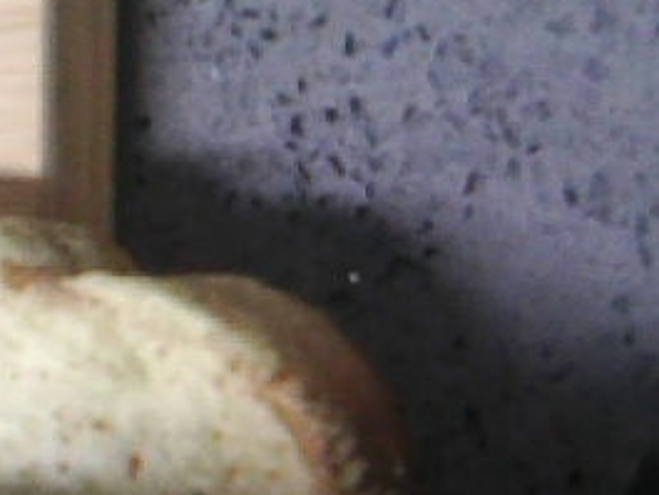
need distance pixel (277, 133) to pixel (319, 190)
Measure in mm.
9 millimeters
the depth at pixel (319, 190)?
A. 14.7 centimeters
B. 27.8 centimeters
A.
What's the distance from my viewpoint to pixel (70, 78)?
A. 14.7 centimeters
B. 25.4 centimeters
A.
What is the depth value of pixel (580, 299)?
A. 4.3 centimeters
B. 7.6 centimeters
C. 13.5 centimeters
C.
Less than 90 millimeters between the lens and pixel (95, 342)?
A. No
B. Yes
A.
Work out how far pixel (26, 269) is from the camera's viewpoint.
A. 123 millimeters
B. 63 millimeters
A.
